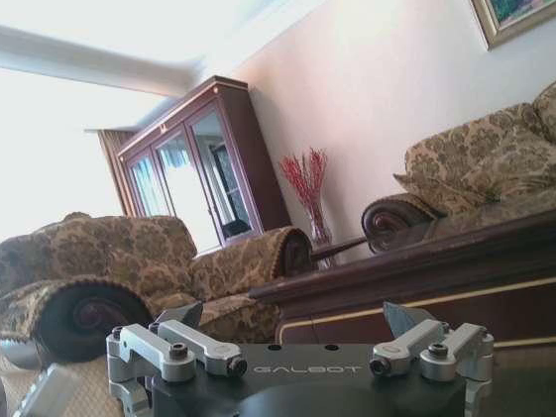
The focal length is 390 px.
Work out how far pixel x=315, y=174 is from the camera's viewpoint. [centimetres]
Estimated at 305.3 cm.
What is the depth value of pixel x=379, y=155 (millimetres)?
Close to 2852 mm.
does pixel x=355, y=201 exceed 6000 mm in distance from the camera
no
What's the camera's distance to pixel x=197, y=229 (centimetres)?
It's 349.2 cm away.
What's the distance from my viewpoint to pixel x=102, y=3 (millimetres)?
Roughly 2623 mm from the viewpoint.
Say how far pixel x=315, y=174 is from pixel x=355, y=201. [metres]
Best guess: 0.371 m.
